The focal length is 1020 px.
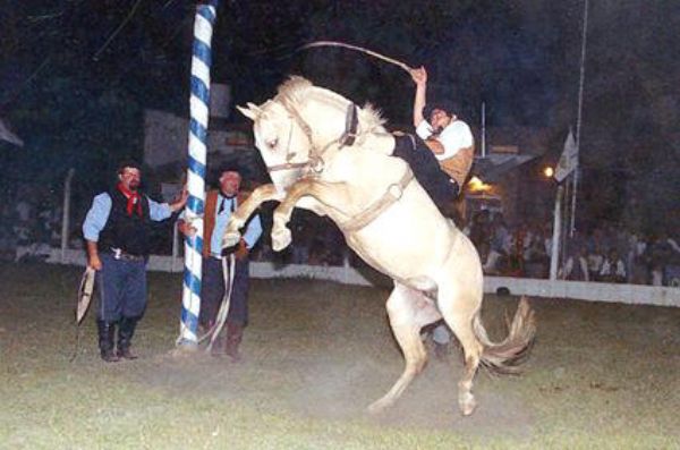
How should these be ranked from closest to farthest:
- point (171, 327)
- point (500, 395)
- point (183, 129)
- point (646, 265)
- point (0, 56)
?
point (500, 395) < point (171, 327) < point (646, 265) < point (0, 56) < point (183, 129)

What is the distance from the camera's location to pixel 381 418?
814 cm

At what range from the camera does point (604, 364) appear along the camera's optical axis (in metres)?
11.8

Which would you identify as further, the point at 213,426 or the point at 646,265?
the point at 646,265

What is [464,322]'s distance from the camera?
8.22 metres

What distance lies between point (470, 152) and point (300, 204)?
173 centimetres

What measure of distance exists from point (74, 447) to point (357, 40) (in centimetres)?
2308

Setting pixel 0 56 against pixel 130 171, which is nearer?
pixel 130 171

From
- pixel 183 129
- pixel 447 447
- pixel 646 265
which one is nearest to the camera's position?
pixel 447 447

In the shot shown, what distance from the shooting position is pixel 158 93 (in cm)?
3039

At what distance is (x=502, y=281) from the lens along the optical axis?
19828 mm

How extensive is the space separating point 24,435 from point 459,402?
136 inches

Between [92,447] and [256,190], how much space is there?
227 cm

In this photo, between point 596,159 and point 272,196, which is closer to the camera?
point 272,196

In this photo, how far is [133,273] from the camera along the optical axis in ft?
33.0

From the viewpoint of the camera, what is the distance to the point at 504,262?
20391mm

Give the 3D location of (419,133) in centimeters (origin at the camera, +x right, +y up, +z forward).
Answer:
(70, 80, 887)

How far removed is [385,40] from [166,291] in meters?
14.0

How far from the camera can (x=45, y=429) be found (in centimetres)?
712

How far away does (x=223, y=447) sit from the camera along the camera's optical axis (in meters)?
6.88

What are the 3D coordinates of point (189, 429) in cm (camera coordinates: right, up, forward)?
(-108, -147, 733)

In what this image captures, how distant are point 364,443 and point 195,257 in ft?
12.4

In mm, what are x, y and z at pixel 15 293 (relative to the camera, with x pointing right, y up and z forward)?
(-5174, -1083, 16234)
